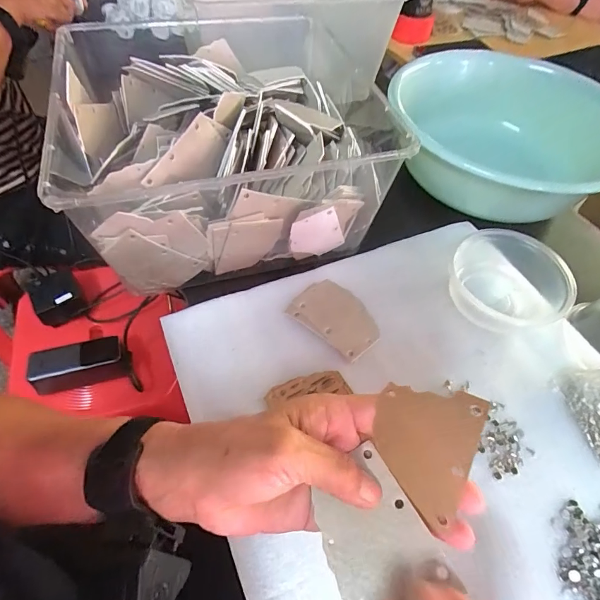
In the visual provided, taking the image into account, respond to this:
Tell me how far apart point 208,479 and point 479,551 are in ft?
0.710

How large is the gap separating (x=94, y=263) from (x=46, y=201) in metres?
0.573

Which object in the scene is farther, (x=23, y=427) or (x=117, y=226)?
(x=117, y=226)

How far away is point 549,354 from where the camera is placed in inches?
15.19

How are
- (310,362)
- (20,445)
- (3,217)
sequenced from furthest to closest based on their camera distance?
1. (3,217)
2. (310,362)
3. (20,445)

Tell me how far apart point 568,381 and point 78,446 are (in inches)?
15.35

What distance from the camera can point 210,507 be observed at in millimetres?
212

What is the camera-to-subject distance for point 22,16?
0.610 metres

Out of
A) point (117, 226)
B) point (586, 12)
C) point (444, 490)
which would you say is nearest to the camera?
point (444, 490)

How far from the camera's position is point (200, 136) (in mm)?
378

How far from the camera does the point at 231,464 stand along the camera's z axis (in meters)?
0.201

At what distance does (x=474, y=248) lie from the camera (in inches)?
16.23

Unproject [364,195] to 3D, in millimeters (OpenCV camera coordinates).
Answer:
(67, -108, 412)

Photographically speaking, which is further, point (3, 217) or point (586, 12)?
point (586, 12)

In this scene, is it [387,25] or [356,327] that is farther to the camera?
[387,25]

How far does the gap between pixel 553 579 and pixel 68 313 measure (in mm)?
716

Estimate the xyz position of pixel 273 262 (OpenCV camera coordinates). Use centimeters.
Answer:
(-2.9, -4.1, 43.4)

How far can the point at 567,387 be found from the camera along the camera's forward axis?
352mm

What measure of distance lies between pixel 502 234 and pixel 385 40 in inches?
14.29

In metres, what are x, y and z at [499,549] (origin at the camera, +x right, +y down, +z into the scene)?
(0.145, 0.181, 0.288)

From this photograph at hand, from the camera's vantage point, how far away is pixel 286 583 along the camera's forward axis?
267 millimetres

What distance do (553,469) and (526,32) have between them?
1055 mm

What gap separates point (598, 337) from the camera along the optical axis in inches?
15.16
